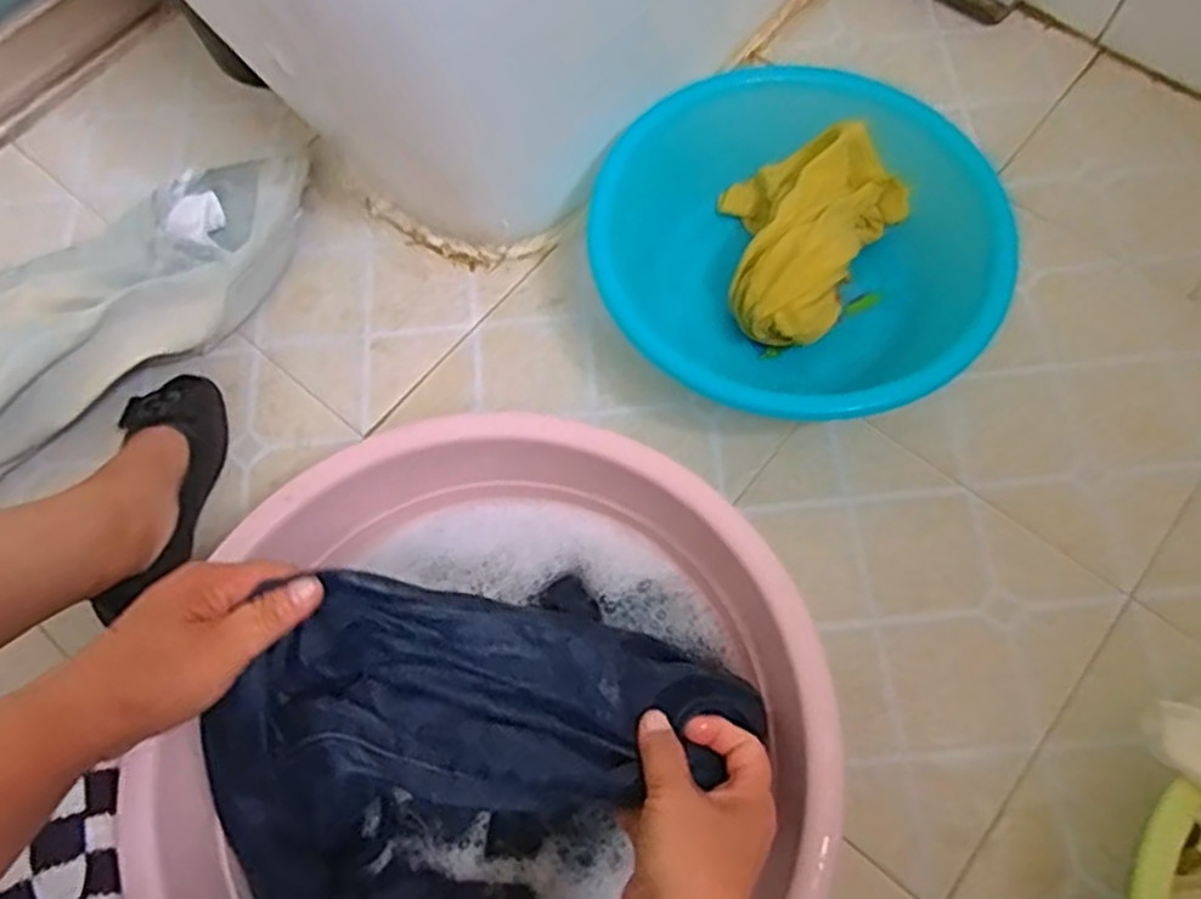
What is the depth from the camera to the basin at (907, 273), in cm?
76.3
